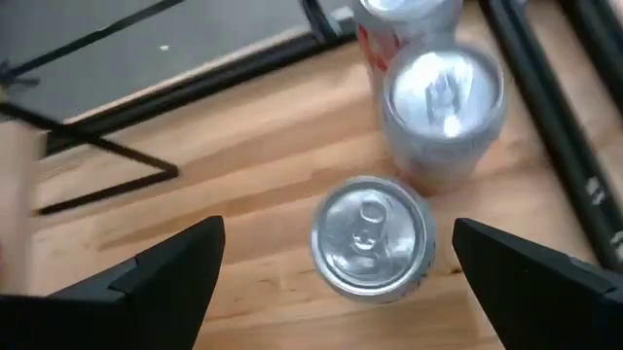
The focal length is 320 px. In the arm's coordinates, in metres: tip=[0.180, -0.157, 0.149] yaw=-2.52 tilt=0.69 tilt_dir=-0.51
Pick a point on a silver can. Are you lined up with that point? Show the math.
Silver can: pixel (444, 100)
Where the gripper would land, going straight down: (370, 236)
Offset right in the image ≈ 0.038 m
Offset up in the image ≈ 0.064 m
Image right, in the arm's axes = (cos(yaw), sin(yaw)) = (cos(-2.52), sin(-2.52)) = (-0.813, -0.582)
Image up, in the arm's axes = (-sin(yaw), cos(yaw)) = (0.582, -0.813)
Move = offset right · image right + offset up · image up = 0.038 · (-0.813, -0.582) + 0.064 · (0.582, -0.813) = (0.006, -0.074) m
New position = tip + move = (0.180, -0.157) + (0.006, -0.074) = (0.186, -0.231) m
Distance to move = √(0.006² + (-0.074)²) = 0.074 m
Lined up (within 0.02 m)? 0.074 ≥ 0.02, so no
